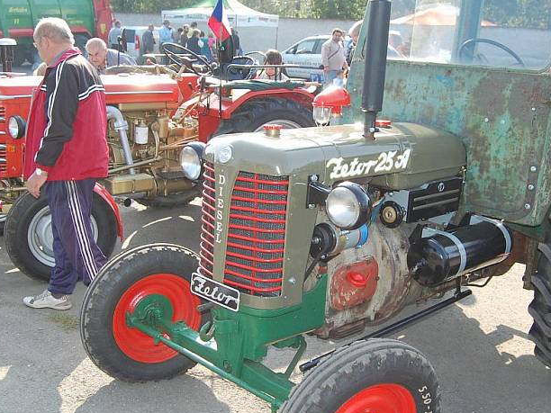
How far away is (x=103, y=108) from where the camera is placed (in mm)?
4190

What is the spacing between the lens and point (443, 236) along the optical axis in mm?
3159

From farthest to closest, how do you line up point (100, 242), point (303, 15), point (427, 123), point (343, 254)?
1. point (303, 15)
2. point (100, 242)
3. point (427, 123)
4. point (343, 254)

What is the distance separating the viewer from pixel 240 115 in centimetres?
648

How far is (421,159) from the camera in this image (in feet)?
10.3

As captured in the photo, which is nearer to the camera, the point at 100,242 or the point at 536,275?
the point at 536,275

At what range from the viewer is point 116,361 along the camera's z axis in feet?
11.0

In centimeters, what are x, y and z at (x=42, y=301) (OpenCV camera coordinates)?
(-150, 61, 439)

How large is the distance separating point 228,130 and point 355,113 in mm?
2697

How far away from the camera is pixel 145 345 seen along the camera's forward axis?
3482 mm

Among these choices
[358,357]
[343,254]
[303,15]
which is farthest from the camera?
[303,15]

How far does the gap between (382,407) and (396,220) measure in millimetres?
833

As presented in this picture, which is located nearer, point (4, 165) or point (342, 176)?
point (342, 176)

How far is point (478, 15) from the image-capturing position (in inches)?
139

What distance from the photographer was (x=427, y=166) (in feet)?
10.4

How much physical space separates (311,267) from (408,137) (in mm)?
827

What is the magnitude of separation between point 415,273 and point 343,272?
0.41 meters

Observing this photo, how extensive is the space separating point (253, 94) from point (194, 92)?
0.70 m

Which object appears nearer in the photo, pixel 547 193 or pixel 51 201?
pixel 547 193

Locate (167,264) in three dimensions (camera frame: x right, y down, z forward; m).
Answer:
(-0.55, 0.30, 3.43)

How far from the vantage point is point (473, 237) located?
3278 millimetres

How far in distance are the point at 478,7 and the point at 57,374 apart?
117 inches

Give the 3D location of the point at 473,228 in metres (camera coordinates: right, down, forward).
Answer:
(1.01, 0.11, 3.38)
